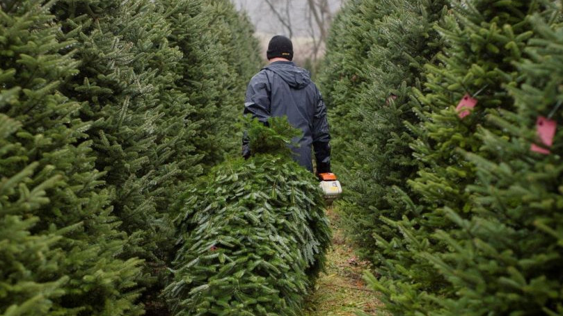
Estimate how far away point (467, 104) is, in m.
3.229
